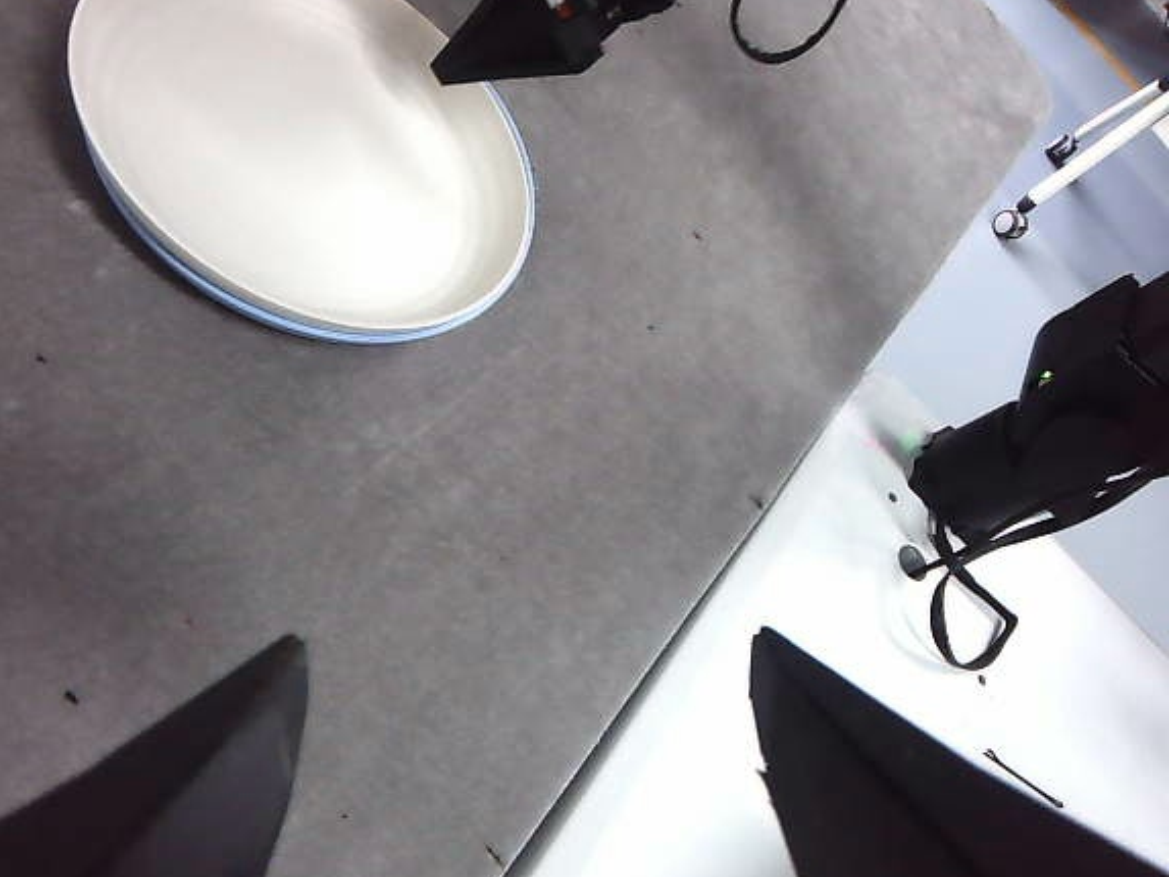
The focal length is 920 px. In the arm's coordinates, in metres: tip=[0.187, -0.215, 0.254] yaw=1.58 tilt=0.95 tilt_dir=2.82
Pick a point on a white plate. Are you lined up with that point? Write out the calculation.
White plate: at (278, 137)
Where the gripper would land if lowered straight down: (251, 845)
Error right in the picture ≈ -0.034 m (as if seen from straight overhead; perspective puts the point's pixel right of the landing spot)
Error up in the picture ≈ 0.289 m
Picture right, in the arm's axes = (cos(yaw), sin(yaw)) = (cos(1.58), sin(1.58)) = (-0.009, 1.000)
Picture up, in the arm's axes = (-sin(yaw), cos(yaw)) = (-1.000, -0.009)
Move = error right · picture right + error up · picture up = -0.034 · (-0.009, 1.000) + 0.289 · (-1.000, -0.009) = (-0.289, -0.037) m
New position = tip + move = (0.187, -0.215) + (-0.289, -0.037) = (-0.102, -0.252) m
Distance to move = √((-0.289)² + (-0.037)²) = 0.291 m
Lined up (within 0.02 m)? 0.291 ≥ 0.02, so no
